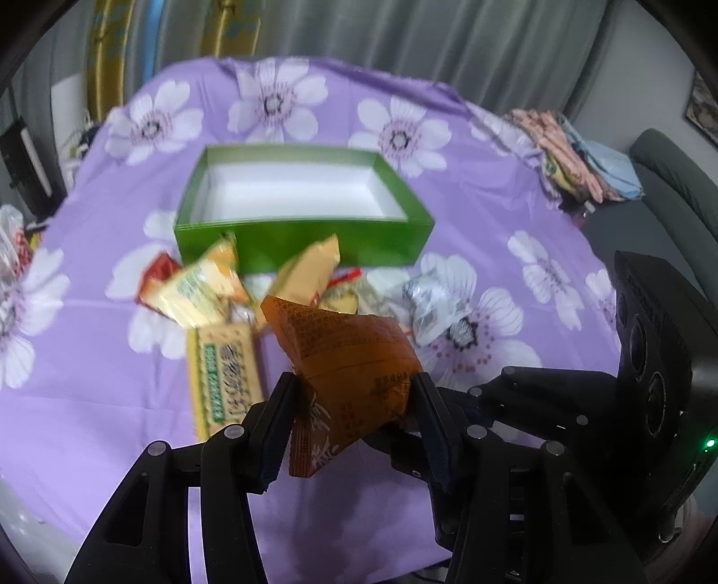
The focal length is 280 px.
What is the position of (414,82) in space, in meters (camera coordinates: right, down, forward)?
(0.126, -0.484, 0.444)

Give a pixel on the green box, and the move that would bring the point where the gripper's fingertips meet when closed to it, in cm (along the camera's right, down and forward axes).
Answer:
(295, 242), offset (-5.8, -9.6, 12.4)

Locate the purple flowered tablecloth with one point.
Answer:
[112, 404]

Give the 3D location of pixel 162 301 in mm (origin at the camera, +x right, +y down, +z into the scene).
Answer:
(-172, -5, 202)

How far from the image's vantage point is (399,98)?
0.494 m

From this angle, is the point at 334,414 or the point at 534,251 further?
the point at 534,251

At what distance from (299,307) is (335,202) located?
0.993 ft

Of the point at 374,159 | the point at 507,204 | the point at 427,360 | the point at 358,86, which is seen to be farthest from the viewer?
the point at 507,204

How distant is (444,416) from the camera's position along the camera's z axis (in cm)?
8.6

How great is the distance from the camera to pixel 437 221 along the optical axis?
1.384ft

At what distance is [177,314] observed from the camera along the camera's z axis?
207 mm

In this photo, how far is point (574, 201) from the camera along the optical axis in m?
0.617

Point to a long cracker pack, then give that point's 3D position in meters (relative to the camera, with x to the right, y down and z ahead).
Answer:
(224, 377), at (-0.096, 0.051, 0.179)

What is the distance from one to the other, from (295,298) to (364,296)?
94mm

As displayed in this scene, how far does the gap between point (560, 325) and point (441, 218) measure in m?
0.268

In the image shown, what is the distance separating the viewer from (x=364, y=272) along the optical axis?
0.311 m

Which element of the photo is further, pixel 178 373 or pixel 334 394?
pixel 178 373

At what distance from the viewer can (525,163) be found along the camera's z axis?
1.826 feet

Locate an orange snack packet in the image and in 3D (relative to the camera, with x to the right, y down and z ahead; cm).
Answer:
[354,359], at (-0.1, 2.2, 11.2)

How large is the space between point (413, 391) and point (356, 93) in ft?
2.034

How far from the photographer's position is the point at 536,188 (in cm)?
60.7
